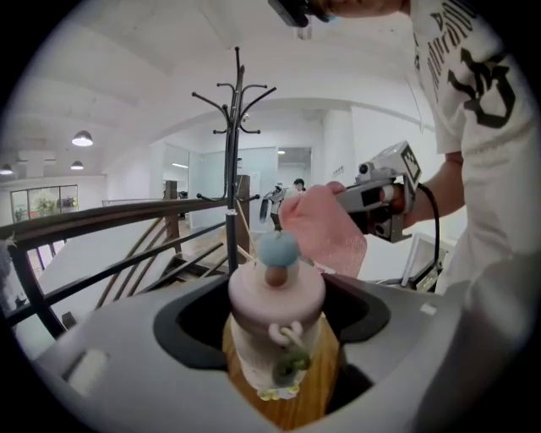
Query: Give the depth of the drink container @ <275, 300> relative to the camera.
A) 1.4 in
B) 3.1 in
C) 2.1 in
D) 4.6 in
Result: B)
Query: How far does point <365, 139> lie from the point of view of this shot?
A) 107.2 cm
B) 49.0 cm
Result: A)
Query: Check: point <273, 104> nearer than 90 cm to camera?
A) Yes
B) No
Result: B)
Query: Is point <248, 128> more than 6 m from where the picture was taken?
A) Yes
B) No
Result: B)
